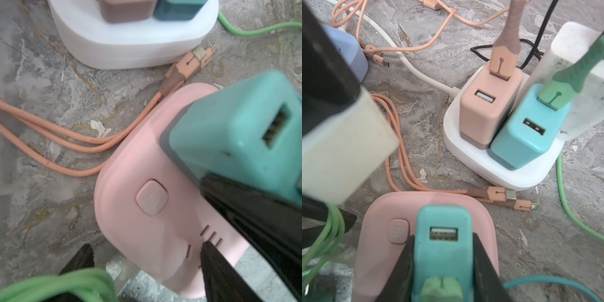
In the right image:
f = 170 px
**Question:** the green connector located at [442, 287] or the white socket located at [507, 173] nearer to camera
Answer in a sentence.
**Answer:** Of the green connector located at [442, 287] and the white socket located at [507, 173], the camera is closer to the green connector.

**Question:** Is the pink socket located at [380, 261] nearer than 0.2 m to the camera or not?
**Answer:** Yep.

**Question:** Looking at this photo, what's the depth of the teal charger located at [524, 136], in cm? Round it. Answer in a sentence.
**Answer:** The distance from the camera to the teal charger located at [524, 136] is 10 cm.

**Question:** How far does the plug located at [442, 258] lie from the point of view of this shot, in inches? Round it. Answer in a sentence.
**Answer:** Relative to the camera, the plug located at [442, 258] sits at a depth of 3 in.

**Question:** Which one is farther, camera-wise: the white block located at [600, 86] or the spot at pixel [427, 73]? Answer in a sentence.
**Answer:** Of the pair the white block located at [600, 86] and the spot at pixel [427, 73], the one farther out is the spot at pixel [427, 73].

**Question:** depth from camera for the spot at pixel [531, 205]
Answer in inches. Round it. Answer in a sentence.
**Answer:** From the lens, the spot at pixel [531, 205] is about 6 in away.

